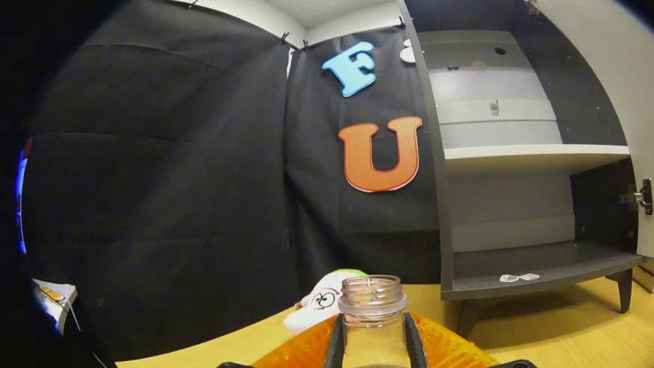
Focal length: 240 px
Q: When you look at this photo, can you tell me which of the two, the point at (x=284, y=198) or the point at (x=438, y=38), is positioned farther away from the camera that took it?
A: point at (x=284, y=198)
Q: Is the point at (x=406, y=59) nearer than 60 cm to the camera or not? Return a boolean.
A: false
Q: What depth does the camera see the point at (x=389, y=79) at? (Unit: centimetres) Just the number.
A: 83.9
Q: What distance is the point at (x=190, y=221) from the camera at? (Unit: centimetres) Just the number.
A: 67.3
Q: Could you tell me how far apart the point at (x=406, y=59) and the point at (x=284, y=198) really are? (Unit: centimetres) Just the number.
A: 80.0
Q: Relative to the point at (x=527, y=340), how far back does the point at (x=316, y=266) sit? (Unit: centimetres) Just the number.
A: 65.1
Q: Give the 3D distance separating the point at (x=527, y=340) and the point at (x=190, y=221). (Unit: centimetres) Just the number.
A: 89.5
